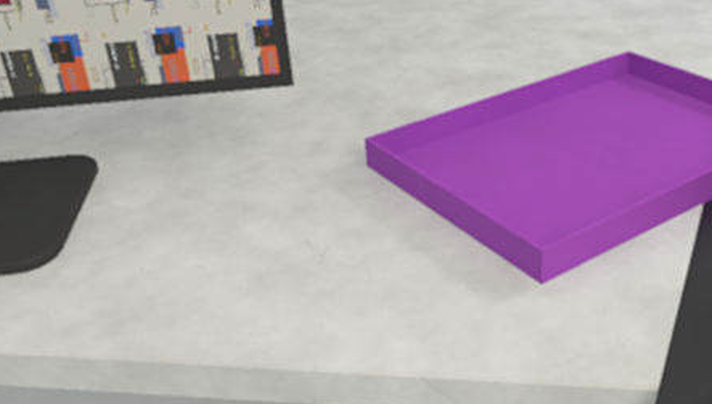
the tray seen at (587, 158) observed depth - 25.9 inches.
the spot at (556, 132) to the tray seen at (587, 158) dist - 2.2 inches.
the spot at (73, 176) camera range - 27.4 inches.
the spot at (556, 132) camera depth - 27.7 inches.
